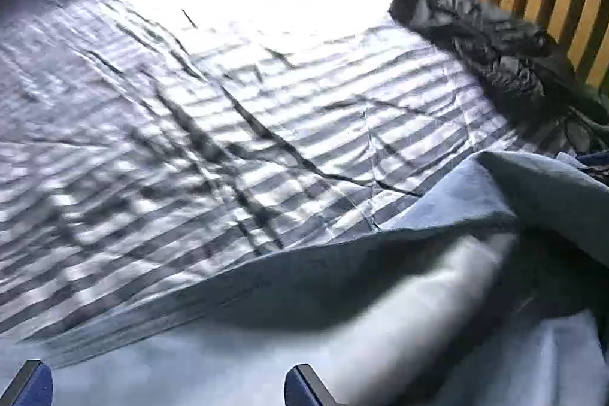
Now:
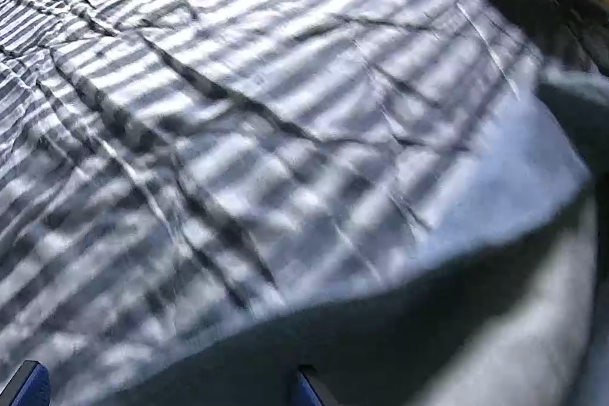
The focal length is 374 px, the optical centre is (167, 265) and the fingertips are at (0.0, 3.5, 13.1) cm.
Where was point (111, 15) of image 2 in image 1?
[202, 65]
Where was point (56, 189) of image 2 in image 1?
[153, 173]
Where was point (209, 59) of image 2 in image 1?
[265, 112]
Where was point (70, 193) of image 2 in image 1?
[163, 177]
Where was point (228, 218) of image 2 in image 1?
[261, 208]
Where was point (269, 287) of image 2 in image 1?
[278, 248]
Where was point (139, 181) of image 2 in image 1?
[210, 178]
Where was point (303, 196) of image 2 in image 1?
[309, 205]
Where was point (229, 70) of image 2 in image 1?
[277, 122]
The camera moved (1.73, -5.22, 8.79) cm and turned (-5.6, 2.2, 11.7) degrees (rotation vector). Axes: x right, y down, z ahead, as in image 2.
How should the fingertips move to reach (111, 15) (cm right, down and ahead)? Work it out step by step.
Match in image 1: (202, 65)
Lens distortion: too large to triangulate
Depth by eye ≈ 21.6 cm
Right of the camera ≈ -3.9 cm
Down from the camera ≈ -17.5 cm
From the fingertips = (right, down, depth) - fingertips = (-3.9, -17.5, 21.6) - (0.0, 3.5, 13.1) = (-3.9, -21.0, 8.5) cm
Would the fingertips close on that exact spot? no
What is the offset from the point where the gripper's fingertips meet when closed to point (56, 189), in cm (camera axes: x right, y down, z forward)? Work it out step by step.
Match in image 1: (153, 173)
Lens distortion: small
Corrected for the turn = (153, 173) rotated by (5.6, -2.2, -11.7) degrees = (115, 140)
Parallax in x = 115 - 56 = 59 px
Pixels from centre = 115 - 167 = -52 px
Depth = (focal length * move right - pixels from centre * move ahead) / parallax = (374 * 1.73 - (-52) * 8.79) / 59 = (647.02 - (-457.08)) / 59 = 1104.1 / 59 = 18.7 cm
Right of the camera ≈ -5.8 cm
Down from the camera ≈ -4.0 cm
From the fingertips = (right, down, depth) - fingertips = (-5.8, -4.0, 18.7) - (0.0, 3.5, 13.1) = (-5.8, -7.5, 5.6) cm
Would the fingertips close on that exact spot? no
